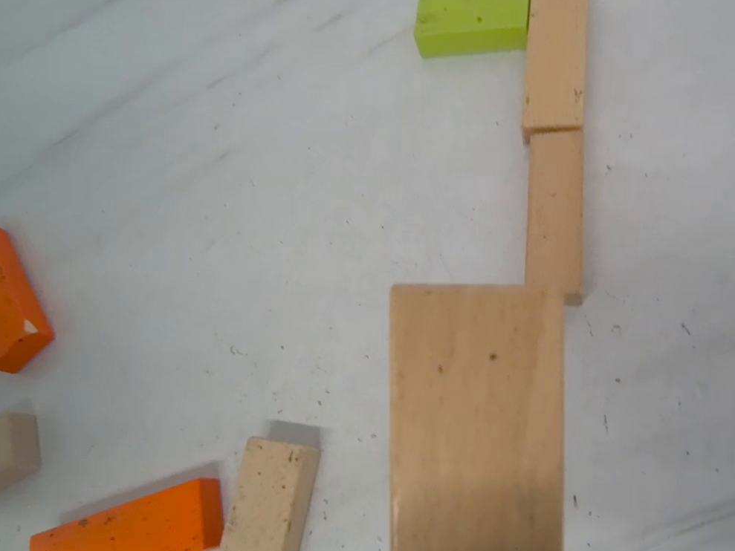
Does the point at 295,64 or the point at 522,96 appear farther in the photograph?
the point at 295,64

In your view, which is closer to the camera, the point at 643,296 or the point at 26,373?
the point at 643,296

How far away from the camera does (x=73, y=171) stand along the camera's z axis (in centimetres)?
36.7

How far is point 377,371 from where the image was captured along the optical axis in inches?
9.20

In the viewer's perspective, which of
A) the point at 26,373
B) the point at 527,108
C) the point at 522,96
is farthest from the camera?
the point at 26,373

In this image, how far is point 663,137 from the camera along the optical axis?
0.22 m

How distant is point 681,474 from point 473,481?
5.49 inches

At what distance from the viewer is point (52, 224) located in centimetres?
35.6

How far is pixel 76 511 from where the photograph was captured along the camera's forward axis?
272mm

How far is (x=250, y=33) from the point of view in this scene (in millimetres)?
354

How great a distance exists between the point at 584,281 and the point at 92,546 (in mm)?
245

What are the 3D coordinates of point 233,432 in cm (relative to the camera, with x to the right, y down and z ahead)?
(-6.1, 7.1, 25.2)

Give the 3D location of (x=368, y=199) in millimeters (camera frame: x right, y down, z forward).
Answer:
(3, -36, 272)

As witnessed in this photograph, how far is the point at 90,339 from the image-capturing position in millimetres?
310

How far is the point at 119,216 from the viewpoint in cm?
33.7

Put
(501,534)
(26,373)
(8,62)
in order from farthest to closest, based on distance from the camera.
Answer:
(8,62), (26,373), (501,534)

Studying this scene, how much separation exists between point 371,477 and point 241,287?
0.12 meters

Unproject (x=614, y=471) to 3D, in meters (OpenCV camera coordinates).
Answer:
(0.097, 0.072, 0.176)

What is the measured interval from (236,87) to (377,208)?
0.13 meters

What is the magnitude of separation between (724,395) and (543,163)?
0.12 m

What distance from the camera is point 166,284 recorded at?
11.96 inches

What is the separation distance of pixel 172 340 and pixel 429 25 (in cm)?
20.5

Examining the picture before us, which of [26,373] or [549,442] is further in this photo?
[26,373]
